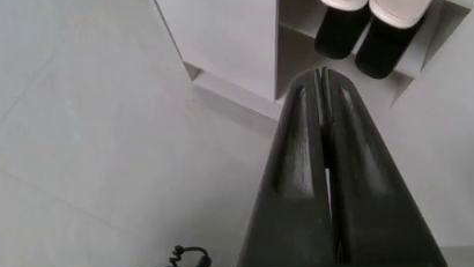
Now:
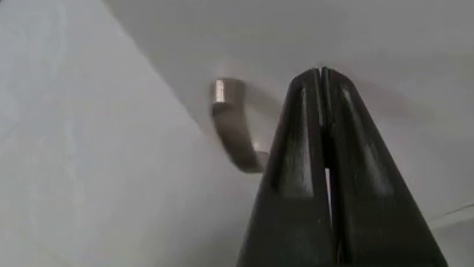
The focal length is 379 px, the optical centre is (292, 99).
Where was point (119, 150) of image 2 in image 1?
[119, 114]
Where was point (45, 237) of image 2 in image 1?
[60, 191]
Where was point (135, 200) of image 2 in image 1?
[139, 153]
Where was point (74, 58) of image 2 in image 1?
[65, 38]
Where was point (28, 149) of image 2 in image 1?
[33, 120]
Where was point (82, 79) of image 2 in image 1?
[76, 56]
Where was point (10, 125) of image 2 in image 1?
[12, 100]
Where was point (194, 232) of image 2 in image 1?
[193, 174]
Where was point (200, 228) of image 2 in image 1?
[198, 169]
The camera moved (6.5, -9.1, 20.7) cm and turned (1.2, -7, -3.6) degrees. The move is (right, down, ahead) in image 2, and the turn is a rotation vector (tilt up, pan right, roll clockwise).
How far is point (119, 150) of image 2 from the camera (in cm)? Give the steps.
Match in image 1: (119, 114)
Lens distortion: small
Without the rotation = (119, 114) rotated by (-1.2, 7, 3.6) degrees = (171, 112)
Parallax in x = 171 - 119 = 52 px
Pixels from centre = 171 - 292 = -121 px
Depth = (focal length · move right - pixels from centre · move ahead) / parallax = (379 · 6.5 - (-121) · 20.7) / 52 = (2463.5 - (-2504.7)) / 52 = 4968.2 / 52 = 95.5 cm
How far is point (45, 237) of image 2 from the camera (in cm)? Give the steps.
Match in image 1: (60, 191)
Lens distortion: small
Without the rotation = (60, 191) rotated by (-1.2, 7, 3.6) degrees = (113, 181)
Parallax in x = 113 - 45 = 68 px
Pixels from centre = 113 - 292 = -179 px
Depth = (focal length · move right - pixels from centre · move ahead) / parallax = (379 · 6.5 - (-179) · 20.7) / 68 = (2463.5 - (-3705.3)) / 68 = 6168.8 / 68 = 90.7 cm
